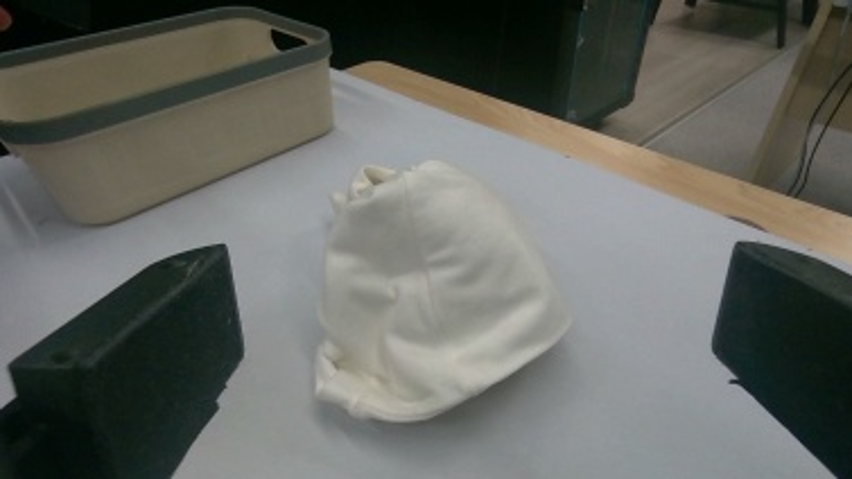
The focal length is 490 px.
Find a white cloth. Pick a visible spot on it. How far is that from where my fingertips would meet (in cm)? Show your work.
Where the fingertips would meet: pixel (480, 299), depth ≈ 11.2 cm
White cloth: pixel (444, 310), depth ≈ 23.9 cm
Ahead = object depth − fingertip depth = 23.9 − 11.2 = 12.7 cm
Right of the fingertips ≈ -0.8 cm
Down from the fingertips ≈ 1.3 cm
Straight-line distance = √(ahead² + right² + down²) = √(12.7² + (-0.8)² + 1.3²) = 12.8 cm
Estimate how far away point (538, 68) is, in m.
1.584
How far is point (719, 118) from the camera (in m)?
2.235
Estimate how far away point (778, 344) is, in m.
0.072
